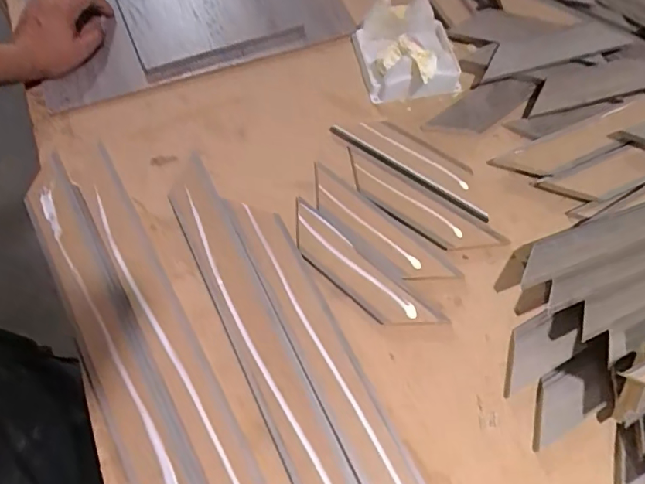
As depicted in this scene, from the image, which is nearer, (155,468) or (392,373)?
(155,468)

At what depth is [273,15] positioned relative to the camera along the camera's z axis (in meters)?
0.642

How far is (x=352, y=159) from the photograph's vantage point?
54.6 centimetres

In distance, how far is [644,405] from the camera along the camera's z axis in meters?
0.387

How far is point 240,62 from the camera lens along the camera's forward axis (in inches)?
22.73

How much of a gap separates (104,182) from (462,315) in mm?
377

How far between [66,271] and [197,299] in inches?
4.90

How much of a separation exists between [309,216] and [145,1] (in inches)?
14.01

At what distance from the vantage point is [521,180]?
0.539m

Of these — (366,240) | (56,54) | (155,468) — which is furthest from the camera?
(56,54)

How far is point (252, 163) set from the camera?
557 millimetres

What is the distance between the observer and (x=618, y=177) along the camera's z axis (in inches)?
20.55

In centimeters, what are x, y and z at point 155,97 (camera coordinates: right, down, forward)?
(-18.1, -15.7, 55.4)

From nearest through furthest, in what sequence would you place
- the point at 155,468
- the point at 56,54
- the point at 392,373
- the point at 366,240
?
the point at 155,468, the point at 392,373, the point at 366,240, the point at 56,54

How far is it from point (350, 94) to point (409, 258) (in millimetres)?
212

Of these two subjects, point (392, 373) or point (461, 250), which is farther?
point (461, 250)

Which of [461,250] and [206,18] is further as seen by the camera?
[206,18]

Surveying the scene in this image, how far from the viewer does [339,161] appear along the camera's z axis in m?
0.542

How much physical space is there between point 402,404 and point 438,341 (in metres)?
0.067

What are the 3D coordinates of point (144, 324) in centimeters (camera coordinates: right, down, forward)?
(-16.0, 7.4, 45.8)

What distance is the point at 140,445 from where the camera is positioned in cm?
41.1

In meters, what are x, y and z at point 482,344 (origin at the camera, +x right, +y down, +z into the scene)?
(0.147, 0.094, 0.468)

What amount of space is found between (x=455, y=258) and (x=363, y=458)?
0.207 metres
